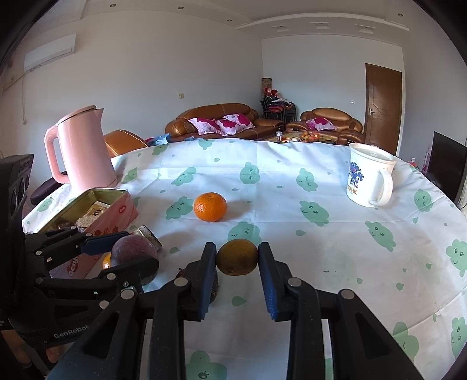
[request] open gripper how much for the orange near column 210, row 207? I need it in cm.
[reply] Best guess: 4.9 cm.
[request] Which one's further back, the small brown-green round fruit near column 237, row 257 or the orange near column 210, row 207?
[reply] That's the orange.
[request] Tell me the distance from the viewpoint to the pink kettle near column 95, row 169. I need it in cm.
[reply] Roughly 33.4 cm.
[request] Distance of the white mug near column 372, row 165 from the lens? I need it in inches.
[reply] Its depth is about 8.8 in.
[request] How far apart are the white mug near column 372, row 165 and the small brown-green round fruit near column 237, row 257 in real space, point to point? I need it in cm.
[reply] It's about 26.5 cm.
